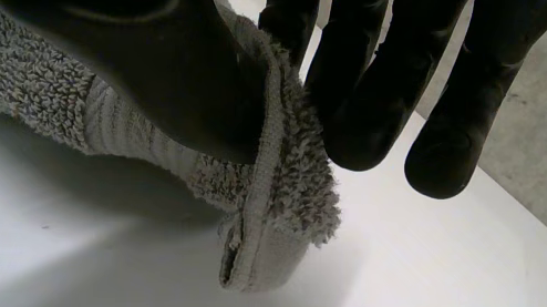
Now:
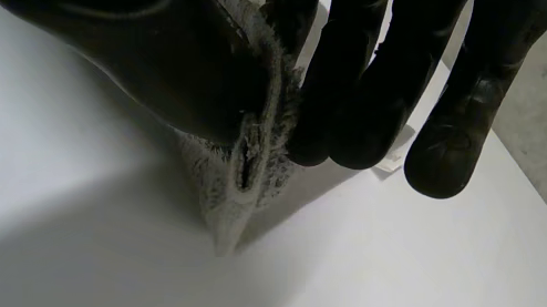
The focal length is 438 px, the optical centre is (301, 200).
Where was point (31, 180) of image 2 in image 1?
out of view
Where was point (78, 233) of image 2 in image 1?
out of view
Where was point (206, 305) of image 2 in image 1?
out of view
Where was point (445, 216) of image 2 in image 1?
[463, 255]
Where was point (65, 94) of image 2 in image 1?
[22, 189]
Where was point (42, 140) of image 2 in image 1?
out of view
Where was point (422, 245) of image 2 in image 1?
[453, 291]
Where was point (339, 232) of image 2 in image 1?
[367, 294]
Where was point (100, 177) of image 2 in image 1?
[78, 283]
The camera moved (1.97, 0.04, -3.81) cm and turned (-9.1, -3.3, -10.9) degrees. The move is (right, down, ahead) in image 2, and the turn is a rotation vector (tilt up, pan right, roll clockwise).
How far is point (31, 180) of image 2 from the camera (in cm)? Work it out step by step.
In image 1: out of view, so can't triangulate
Depth by eye: about 17.4 cm
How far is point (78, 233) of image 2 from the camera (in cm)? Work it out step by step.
In image 1: out of view, so can't triangulate
Depth by eye: about 17.7 cm
